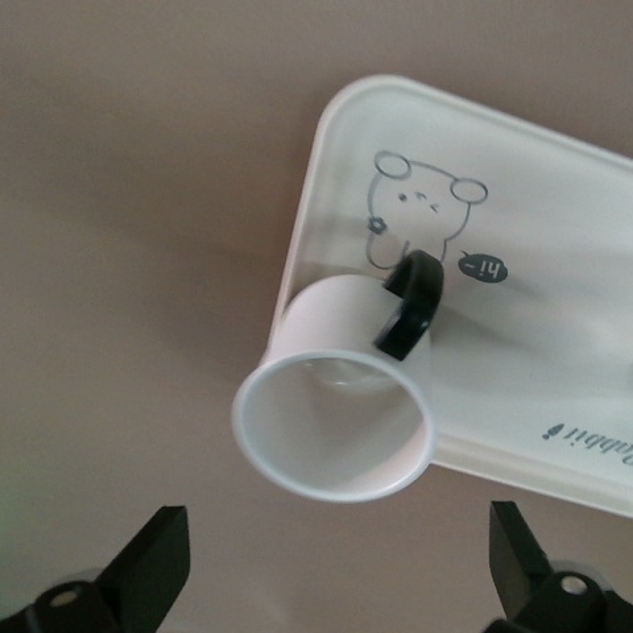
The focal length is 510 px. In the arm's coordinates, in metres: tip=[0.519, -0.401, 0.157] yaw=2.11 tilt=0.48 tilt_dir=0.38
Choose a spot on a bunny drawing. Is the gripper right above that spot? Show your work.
Bunny drawing: at (423, 218)
Going straight down, the gripper lands at: (365, 367)
Gap right in the image ~ 0.025 m
Gap up in the image ~ 0.042 m
Image right, in the arm's axes = (cos(yaw), sin(yaw)) = (cos(2.11), sin(2.11)) = (-0.513, 0.858)
Image up, in the arm's axes = (-sin(yaw), cos(yaw)) = (-0.858, -0.513)
Move = gap right * image right + gap up * image up = 0.025 * (-0.513, 0.858) + 0.042 * (-0.858, -0.513) = (-0.049, 0.000) m
Goal = tip + move = (0.519, -0.401) + (-0.049, 0.000) = (0.470, -0.401) m
Length of the move = sqrt((-0.049)**2 + 0.000**2) = 0.049 m
Lined up (within 0.02 m)? 0.049 >= 0.02, so no
